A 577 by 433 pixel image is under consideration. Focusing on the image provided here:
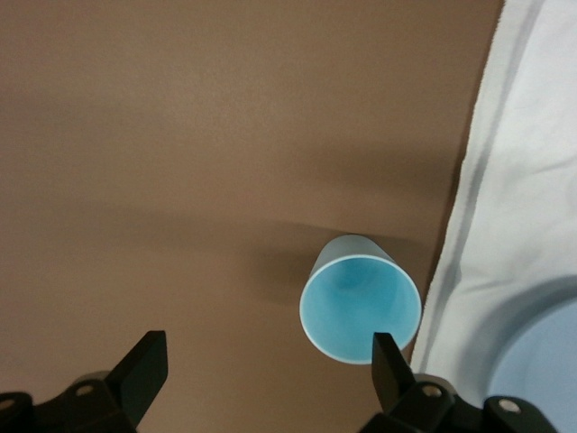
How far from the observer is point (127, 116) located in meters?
0.287

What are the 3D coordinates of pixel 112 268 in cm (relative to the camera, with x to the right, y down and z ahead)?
(-16.5, 4.4, 32.0)

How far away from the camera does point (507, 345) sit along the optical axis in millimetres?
299

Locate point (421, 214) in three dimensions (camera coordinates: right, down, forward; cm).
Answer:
(10.7, -0.5, 28.6)

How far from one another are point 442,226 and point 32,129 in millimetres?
355

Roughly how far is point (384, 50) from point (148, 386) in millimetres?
260

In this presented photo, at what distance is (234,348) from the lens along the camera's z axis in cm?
32.9

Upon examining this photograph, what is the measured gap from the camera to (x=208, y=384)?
341 millimetres

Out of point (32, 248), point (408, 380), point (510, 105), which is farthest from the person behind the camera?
point (32, 248)

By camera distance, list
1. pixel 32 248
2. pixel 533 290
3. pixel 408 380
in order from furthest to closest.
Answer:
pixel 32 248, pixel 533 290, pixel 408 380

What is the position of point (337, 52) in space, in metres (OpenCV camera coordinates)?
(0.035, -0.126, 0.262)

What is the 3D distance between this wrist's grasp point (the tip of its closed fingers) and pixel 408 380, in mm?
71

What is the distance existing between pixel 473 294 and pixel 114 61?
35.2 cm

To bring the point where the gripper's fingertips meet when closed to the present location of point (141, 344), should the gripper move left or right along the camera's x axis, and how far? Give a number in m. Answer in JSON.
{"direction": "left", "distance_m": 0.048}

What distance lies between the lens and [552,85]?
0.253 metres

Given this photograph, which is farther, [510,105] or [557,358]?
[557,358]

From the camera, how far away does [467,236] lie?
284 millimetres

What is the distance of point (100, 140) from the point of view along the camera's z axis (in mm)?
293

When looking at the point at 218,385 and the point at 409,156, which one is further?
the point at 218,385

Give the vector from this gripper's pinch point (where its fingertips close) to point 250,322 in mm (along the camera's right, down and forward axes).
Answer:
(-28, 32, 158)

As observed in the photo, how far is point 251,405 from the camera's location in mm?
343

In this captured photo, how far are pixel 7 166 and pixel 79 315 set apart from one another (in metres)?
0.149

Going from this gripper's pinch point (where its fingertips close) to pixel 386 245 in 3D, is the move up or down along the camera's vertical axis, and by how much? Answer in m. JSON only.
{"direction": "up", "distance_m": 0.041}

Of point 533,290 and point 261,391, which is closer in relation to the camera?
point 533,290

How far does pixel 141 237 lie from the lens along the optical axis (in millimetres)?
311

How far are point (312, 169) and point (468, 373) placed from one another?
0.758ft

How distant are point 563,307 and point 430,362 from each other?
117mm
